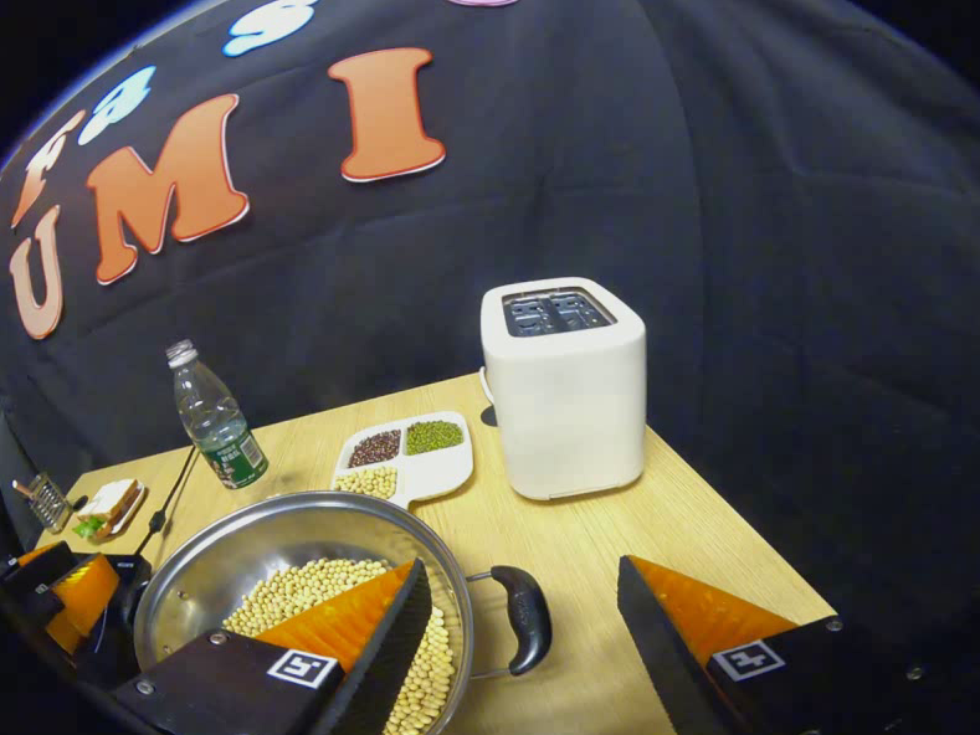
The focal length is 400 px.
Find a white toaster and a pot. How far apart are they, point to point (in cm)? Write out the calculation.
White toaster: pixel (560, 330), depth ≈ 27.2 cm
Pot: pixel (296, 529), depth ≈ 26.6 cm
Offset in the image plane ≈ 26.9 cm
Depth offset = 27.2 − 26.6 = 0.6 cm
Straight-line distance = √(offset in the image plane² + depth offset²) = √(26.9² + 0.6²) = 26.9 cm
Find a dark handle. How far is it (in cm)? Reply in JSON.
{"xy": [528, 604], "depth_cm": 16.2}
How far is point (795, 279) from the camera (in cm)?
48.2
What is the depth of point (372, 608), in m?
0.10
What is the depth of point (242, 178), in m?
0.42
